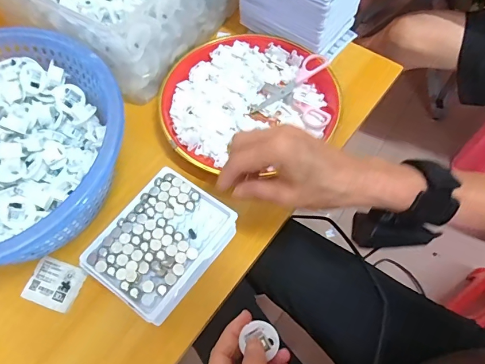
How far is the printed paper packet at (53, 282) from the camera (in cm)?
41.5
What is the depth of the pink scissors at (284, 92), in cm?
48.6
